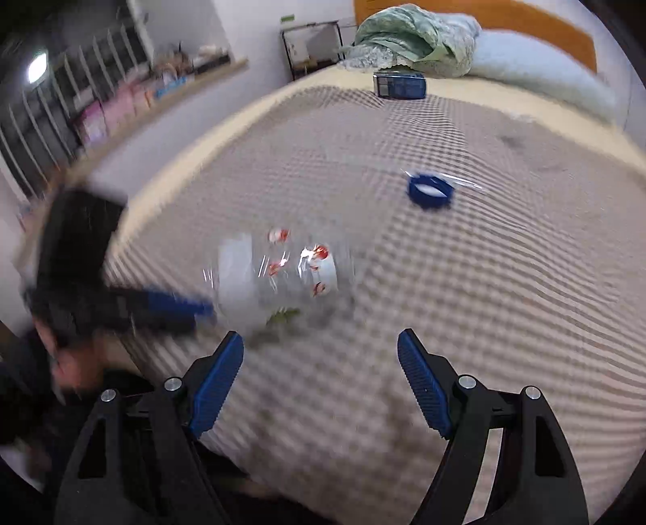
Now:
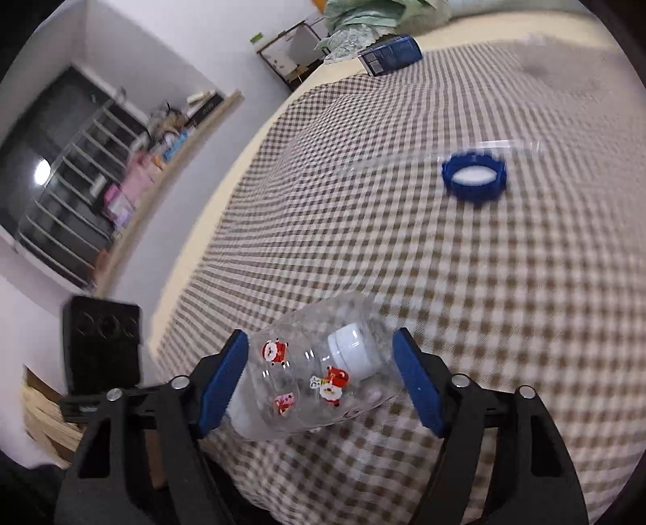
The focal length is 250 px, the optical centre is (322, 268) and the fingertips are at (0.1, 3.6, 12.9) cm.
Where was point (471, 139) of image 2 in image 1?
[436, 170]
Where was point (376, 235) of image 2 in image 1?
[343, 208]
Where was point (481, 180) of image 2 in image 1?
[434, 193]
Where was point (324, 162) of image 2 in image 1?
[314, 146]
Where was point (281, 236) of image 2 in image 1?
[261, 192]
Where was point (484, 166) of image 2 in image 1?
[437, 189]
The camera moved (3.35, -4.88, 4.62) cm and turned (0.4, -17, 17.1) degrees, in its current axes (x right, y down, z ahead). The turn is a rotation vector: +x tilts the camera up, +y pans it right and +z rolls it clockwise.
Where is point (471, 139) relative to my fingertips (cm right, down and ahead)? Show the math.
Match in image 1: (436, 170)
Lens distortion: too large to triangulate
Depth ≈ 17.7 cm
Right of the camera ≈ 13.8 cm
Down from the camera ≈ -11.8 cm
From the fingertips = (right, down, depth) - fingertips = (13.8, -11.8, 17.7) - (0.1, 3.6, 12.9) = (13.7, -15.4, 4.8) cm
Between the fingers? no
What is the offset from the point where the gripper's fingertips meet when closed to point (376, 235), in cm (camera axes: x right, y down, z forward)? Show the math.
Match in image 1: (343, 208)
Lens distortion: small
With the camera's turn undone = (343, 208) rotated by (-0.4, 17, -17.1) degrees = (400, 191)
Shift in y = 191 - 235 = -44 px
Pixels from centre = 191 - 268 = -77 px
Depth = (focal length · move down - pixels from centre · move ahead) / shift = (250 · (-4.88) - (-77) · 4.62) / (-44) = (-1220 - (-355.74)) / (-44) = -864.26 / (-44) = 19.6 cm
Right of the camera ≈ 4.4 cm
Down from the camera ≈ -2.6 cm
From the fingertips = (right, down, depth) - fingertips = (4.4, -2.6, 19.6) - (0.1, 3.6, 12.9) = (4.3, -6.2, 6.7) cm
Between the fingers? no
